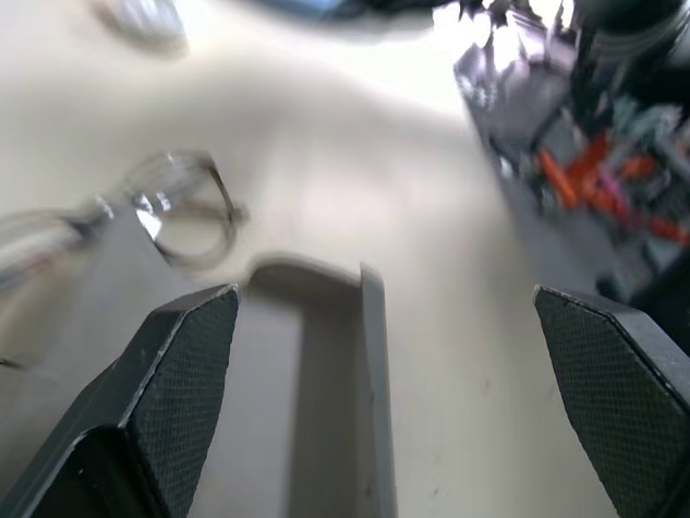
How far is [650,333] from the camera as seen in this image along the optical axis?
6.9cm

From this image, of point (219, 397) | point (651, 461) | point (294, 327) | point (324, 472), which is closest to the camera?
point (651, 461)

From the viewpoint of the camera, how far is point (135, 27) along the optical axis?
11.08 inches

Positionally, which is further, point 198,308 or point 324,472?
point 324,472

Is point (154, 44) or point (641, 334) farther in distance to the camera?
point (154, 44)

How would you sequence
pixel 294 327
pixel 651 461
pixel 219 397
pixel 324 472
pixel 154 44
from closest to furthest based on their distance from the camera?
pixel 651 461 → pixel 219 397 → pixel 324 472 → pixel 294 327 → pixel 154 44

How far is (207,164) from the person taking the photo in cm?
23.2

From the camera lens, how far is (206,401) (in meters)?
0.08

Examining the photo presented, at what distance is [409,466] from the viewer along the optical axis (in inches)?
6.35

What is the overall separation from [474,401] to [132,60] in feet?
0.93

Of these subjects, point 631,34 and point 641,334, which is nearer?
point 641,334

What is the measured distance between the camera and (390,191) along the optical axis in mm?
278

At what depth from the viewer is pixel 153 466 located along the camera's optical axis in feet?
0.20

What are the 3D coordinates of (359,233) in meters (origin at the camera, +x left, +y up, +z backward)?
(-0.008, 0.014, -0.239)

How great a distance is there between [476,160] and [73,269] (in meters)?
0.29

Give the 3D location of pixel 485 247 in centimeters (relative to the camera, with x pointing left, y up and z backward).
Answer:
(-9.0, 0.7, -27.4)

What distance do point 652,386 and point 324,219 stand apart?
18.7 centimetres

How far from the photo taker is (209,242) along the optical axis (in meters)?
0.20

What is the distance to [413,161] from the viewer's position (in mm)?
311

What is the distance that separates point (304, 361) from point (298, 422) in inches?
1.00

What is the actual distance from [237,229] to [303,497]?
12.1cm

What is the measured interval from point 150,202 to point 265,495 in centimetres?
13.8

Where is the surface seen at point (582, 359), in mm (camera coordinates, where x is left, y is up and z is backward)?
(-46, -19, -82)
